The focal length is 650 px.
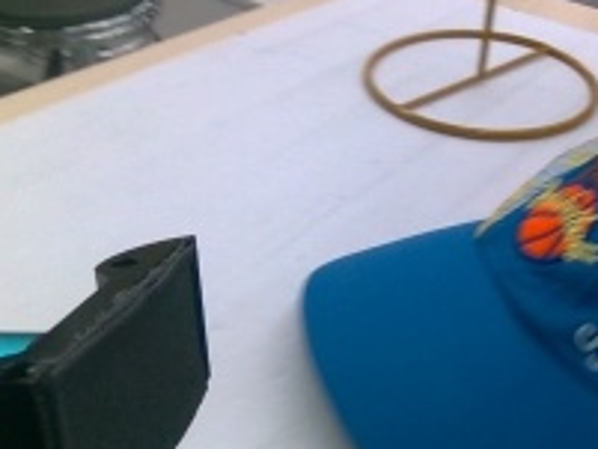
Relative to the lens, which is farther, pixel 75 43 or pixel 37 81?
pixel 37 81

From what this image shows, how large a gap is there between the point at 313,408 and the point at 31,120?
27.2 cm

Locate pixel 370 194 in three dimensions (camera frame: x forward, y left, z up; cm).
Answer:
(33.6, -3.8, 1.5)

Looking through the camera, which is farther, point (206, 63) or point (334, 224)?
point (206, 63)

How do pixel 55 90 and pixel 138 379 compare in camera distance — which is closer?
pixel 138 379

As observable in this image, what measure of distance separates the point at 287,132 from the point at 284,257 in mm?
112

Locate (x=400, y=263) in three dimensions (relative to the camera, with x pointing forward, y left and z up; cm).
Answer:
(24.6, -3.9, -1.5)

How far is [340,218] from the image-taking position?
32.1 centimetres

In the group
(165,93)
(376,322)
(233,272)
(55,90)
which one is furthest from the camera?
(55,90)

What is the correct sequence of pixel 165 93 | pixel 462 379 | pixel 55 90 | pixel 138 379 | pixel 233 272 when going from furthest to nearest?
pixel 55 90
pixel 165 93
pixel 233 272
pixel 462 379
pixel 138 379

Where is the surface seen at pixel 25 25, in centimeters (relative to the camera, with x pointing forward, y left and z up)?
(116.6, 44.4, 32.9)

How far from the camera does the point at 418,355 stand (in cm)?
21.2

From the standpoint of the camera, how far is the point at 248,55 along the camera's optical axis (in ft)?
1.57

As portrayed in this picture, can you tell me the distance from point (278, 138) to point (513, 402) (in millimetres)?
231

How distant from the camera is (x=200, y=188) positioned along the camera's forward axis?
34.7 cm

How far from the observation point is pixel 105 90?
1.443ft

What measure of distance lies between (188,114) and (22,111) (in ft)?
0.41

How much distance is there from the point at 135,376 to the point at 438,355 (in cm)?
14.9

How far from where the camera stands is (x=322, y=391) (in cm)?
24.0

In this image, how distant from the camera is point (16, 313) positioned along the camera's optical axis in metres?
0.28

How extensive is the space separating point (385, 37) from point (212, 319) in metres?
0.30

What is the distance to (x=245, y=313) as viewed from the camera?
0.27 metres

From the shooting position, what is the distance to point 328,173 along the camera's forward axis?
353mm
